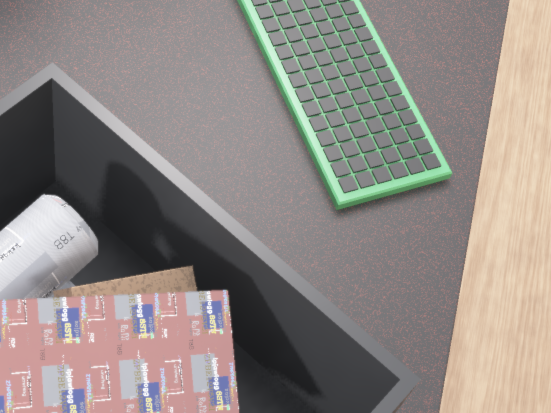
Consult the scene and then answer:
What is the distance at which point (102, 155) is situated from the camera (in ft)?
3.019

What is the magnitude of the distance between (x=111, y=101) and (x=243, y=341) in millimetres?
298

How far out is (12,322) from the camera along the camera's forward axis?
753 millimetres

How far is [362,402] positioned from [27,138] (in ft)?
1.198

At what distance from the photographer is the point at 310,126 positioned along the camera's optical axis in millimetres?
1101

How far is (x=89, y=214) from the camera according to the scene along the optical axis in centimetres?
102.2

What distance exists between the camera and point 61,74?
2.935 feet

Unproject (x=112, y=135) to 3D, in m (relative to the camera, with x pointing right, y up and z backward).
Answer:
(-0.134, 0.059, -0.881)

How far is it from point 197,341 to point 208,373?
26mm

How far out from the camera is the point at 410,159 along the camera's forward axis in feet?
3.595

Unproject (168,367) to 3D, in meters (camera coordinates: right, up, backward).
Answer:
(-0.081, -0.121, -0.805)

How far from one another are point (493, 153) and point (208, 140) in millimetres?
1305

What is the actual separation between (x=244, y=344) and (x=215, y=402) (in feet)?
0.500

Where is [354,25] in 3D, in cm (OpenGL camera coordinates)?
(8.6, 19.8, -117.4)

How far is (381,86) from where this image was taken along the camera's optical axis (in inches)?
44.77

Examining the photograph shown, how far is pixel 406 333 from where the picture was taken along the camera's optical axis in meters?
1.015

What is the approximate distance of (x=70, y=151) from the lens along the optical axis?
3.159 feet
